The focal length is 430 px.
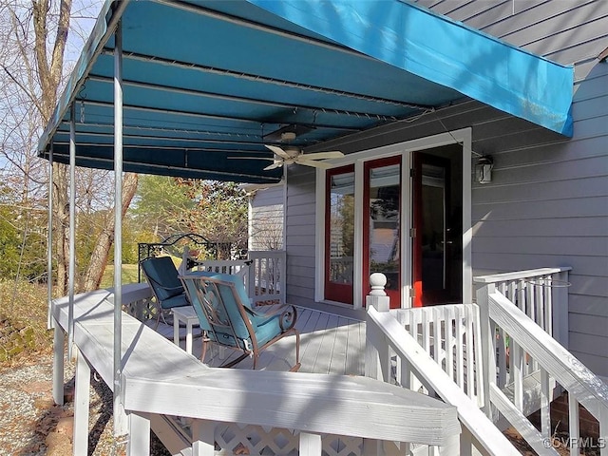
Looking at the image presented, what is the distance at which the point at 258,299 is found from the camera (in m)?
6.79

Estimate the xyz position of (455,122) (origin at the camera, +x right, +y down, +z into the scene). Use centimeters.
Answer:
(155, -108, 438)

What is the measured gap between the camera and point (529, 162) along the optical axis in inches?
149

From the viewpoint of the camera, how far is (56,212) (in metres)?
6.97

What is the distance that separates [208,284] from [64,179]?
5092 millimetres

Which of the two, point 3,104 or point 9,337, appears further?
point 3,104

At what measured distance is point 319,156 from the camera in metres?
4.84

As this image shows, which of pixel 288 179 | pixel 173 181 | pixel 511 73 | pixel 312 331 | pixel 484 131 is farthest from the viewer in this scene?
pixel 173 181

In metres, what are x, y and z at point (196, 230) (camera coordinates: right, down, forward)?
(-3.51, 0.08, 13.94)

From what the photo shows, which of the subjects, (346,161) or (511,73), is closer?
(511,73)

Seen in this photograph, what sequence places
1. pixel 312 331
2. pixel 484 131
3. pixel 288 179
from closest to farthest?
pixel 484 131 < pixel 312 331 < pixel 288 179

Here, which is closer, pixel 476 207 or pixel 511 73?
pixel 511 73

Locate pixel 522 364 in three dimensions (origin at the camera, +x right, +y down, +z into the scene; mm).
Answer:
(1533, 955, 2998)

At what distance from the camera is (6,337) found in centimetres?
574

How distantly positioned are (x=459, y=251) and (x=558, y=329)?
2.53m

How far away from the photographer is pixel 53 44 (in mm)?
7488

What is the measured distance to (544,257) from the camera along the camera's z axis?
3.69m

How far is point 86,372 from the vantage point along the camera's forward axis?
3.13 metres

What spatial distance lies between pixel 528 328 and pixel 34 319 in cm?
632

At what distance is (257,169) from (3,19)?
15.8 ft

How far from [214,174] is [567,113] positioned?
194 inches

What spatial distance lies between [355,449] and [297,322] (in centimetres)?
330

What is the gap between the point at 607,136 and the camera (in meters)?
3.31
